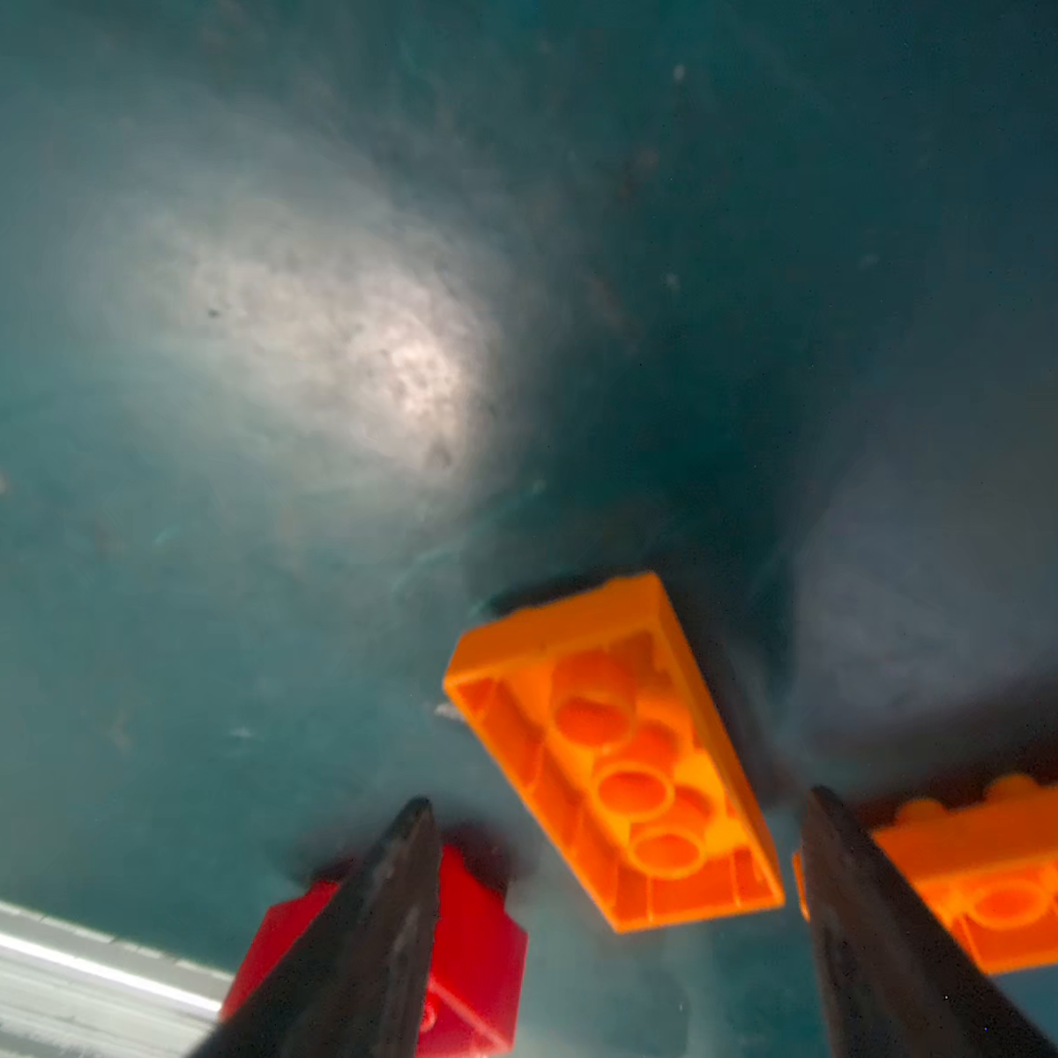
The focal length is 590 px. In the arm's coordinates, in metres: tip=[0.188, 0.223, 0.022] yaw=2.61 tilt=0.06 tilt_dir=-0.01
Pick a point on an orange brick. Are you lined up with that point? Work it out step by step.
Orange brick: pixel (577, 689)
Going straight down, the gripper lands at: (604, 814)
Error right in the picture ≈ -0.004 m
Error up in the picture ≈ 0.028 m
Picture right, in the arm's axes = (cos(yaw), sin(yaw)) = (cos(2.61), sin(2.61)) = (-0.862, 0.507)
Picture up, in the arm's axes = (-sin(yaw), cos(yaw)) = (-0.507, -0.862)
Move = error right × picture right + error up × picture up = -0.004 × (-0.862, 0.507) + 0.028 × (-0.507, -0.862) = (-0.011, -0.026) m
Goal = tip + move = (0.188, 0.223) + (-0.011, -0.026) = (0.177, 0.197) m
Length of the move = √((-0.011)² + (-0.026)²) = 0.028 m
Lined up (within 0.02 m)? 0.028 ≥ 0.02, so no
